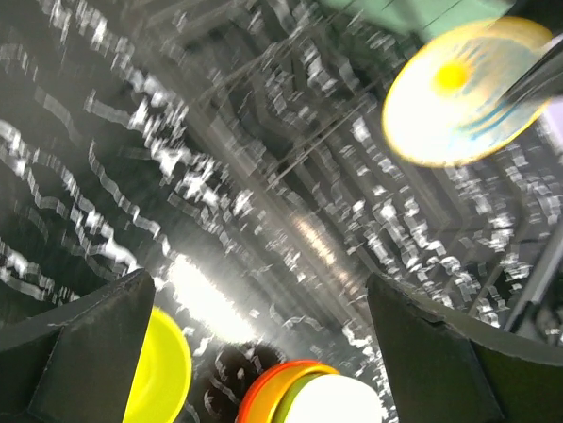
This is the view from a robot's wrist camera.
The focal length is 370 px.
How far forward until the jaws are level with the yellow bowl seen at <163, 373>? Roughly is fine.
2 centimeters

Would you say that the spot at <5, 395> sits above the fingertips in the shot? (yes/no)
no

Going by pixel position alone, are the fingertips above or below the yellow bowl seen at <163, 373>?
above

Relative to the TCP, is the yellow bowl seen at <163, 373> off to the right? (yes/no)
no

